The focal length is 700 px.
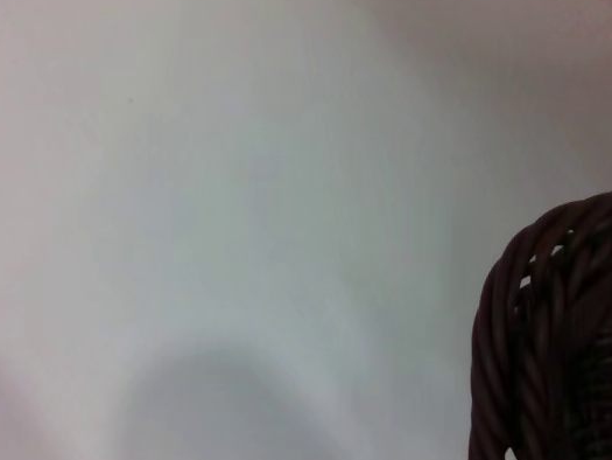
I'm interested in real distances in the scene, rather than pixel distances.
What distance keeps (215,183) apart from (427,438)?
12.2 centimetres

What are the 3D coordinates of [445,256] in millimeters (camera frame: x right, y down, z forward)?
(51, 9, 253)

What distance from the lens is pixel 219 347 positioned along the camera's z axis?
263 mm

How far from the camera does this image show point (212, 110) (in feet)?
0.91

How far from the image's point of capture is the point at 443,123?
26.1 cm

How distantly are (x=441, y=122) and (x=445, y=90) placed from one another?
0.01 metres

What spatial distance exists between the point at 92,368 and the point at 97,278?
0.112 ft

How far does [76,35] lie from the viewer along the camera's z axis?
11.58 inches

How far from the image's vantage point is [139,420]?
26.4 centimetres

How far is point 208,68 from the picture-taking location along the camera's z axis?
282 mm

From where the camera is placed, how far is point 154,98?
0.931 feet

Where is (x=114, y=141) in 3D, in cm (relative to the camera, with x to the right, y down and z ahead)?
(-7.5, -3.5, 28.4)

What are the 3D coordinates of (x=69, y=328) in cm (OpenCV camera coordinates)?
(-9.0, 3.8, 27.4)

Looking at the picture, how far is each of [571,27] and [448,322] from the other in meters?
0.12

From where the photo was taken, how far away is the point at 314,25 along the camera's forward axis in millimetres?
277

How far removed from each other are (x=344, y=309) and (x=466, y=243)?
0.05m

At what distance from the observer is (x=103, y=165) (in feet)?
0.93

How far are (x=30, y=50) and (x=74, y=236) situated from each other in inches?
3.16
